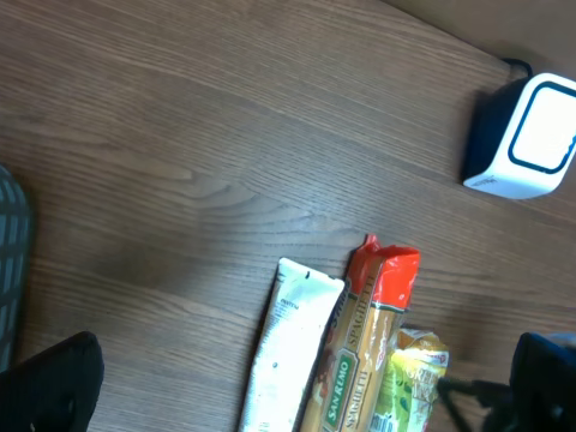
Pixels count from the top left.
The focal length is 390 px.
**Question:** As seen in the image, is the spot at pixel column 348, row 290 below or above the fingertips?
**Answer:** above

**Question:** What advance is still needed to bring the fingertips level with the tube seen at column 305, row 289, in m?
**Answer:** 0.239m

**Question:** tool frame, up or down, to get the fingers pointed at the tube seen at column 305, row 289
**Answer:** down

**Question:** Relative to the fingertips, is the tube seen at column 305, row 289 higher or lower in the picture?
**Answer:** higher

